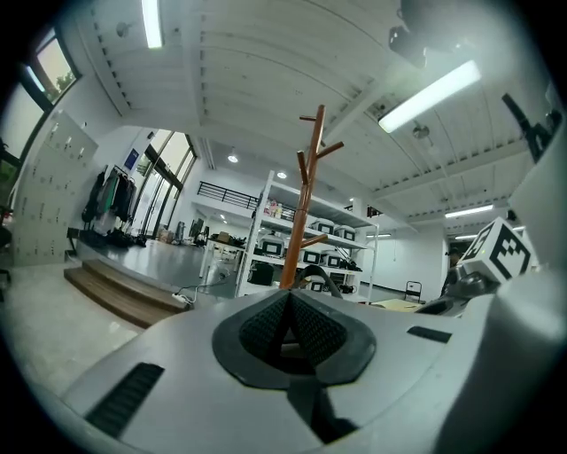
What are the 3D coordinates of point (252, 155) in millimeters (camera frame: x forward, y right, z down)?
(5616, -1505, -3194)

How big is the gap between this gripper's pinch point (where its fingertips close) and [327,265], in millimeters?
1803

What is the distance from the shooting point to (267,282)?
1507 millimetres

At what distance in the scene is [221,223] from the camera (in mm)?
8256

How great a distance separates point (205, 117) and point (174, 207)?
541.0cm

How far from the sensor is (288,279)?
298mm

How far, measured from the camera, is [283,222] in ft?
4.785

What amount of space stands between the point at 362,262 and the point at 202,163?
8289 mm

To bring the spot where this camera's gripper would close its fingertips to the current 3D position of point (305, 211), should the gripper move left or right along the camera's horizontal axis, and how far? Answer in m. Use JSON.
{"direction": "right", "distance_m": 0.043}

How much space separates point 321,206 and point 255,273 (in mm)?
1205

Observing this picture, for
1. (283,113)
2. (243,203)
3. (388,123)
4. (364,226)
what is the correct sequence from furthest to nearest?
(243,203) > (364,226) > (283,113) > (388,123)

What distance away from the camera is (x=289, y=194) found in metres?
1.633

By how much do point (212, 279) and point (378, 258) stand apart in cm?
623.6

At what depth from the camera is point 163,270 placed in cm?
171.3

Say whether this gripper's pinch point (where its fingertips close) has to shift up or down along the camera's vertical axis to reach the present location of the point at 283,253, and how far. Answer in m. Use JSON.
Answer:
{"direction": "down", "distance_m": 0.278}

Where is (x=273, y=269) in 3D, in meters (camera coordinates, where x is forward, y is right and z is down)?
(1.563, -0.141, 0.527)

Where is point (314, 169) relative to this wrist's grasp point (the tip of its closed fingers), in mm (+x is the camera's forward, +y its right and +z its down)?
(258, 76, -216)

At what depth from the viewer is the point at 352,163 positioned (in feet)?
7.156

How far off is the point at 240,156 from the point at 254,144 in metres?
4.599

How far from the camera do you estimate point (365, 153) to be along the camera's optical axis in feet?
6.081

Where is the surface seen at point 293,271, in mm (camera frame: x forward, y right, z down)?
(304, 20, 109)

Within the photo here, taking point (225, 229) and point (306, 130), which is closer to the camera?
point (306, 130)

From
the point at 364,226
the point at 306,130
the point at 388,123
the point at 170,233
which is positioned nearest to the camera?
the point at 388,123

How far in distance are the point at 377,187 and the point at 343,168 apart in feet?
3.324

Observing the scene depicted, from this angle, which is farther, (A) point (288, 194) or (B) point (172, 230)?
(B) point (172, 230)

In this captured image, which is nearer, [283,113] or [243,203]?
[283,113]

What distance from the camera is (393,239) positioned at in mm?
4670
